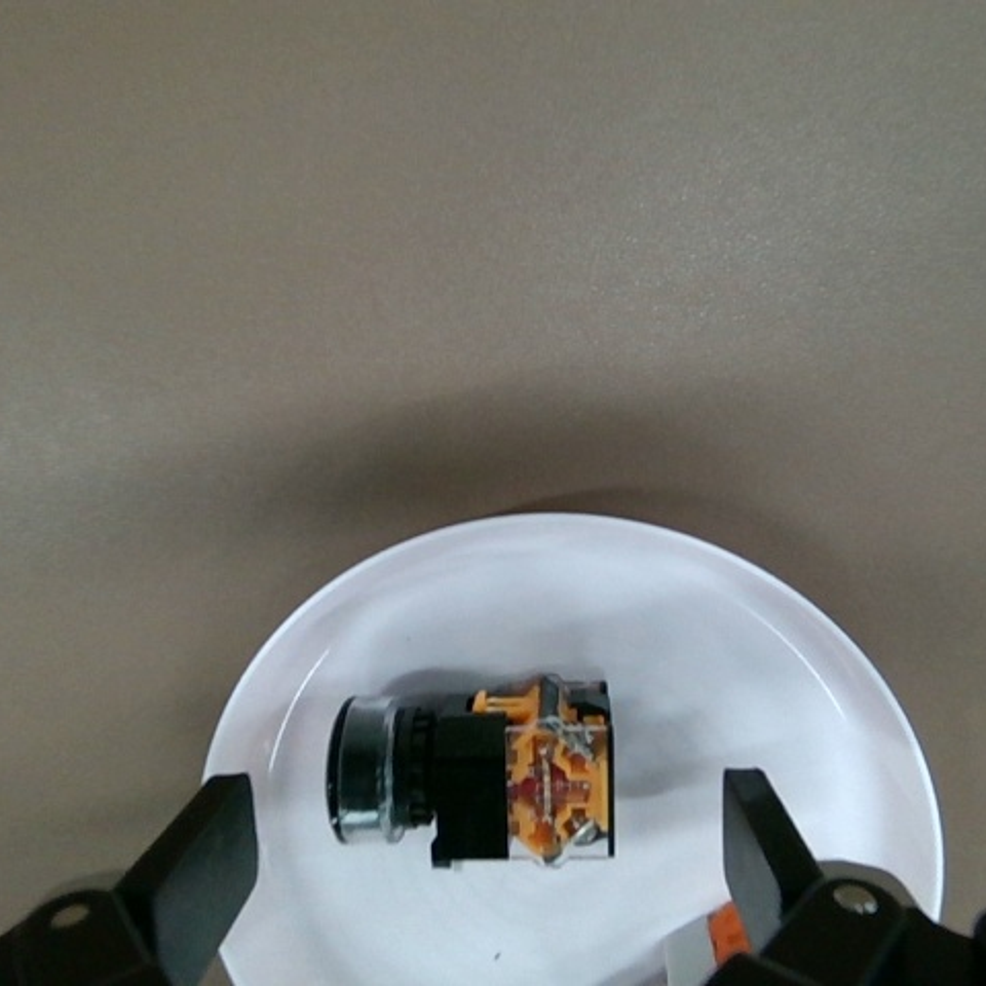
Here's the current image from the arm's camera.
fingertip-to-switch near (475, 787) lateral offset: 0.004 m left
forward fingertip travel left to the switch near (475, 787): 0.021 m
